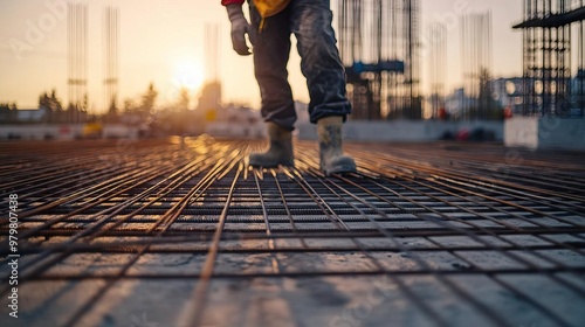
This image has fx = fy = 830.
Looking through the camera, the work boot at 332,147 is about 3.70 meters away.
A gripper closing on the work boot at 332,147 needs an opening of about 0.10 meters.
